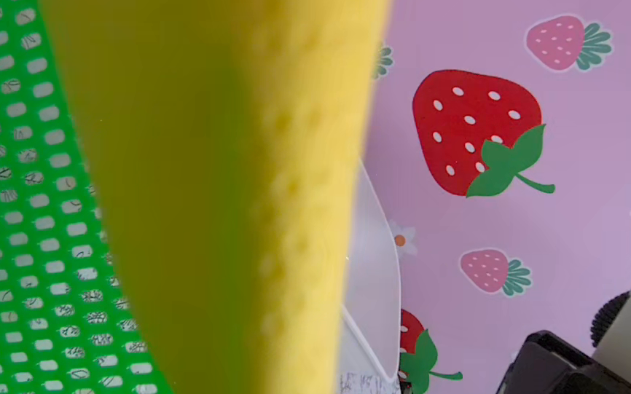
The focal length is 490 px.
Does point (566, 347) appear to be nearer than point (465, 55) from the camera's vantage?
Yes

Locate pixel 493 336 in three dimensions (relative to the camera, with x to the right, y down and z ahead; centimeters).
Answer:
(26.6, 19.9, 80.4)

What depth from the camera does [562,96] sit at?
69.0 centimetres

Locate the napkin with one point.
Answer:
[220, 97]

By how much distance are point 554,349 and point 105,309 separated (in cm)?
21.8

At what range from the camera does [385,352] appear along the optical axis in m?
0.549

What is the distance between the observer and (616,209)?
704 mm

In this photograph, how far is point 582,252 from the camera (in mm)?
730

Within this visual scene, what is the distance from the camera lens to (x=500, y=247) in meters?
0.764

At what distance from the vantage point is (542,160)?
717 millimetres

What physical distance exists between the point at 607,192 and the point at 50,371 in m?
0.719

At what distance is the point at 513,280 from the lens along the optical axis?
77.1 cm

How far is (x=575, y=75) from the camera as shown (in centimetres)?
68.0

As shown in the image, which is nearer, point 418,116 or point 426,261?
point 418,116

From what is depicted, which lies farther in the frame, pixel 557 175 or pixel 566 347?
pixel 557 175

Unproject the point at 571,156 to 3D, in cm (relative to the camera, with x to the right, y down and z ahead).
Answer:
(33.6, -5.2, 70.4)

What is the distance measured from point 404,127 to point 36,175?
66.1cm

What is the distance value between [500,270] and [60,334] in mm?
711
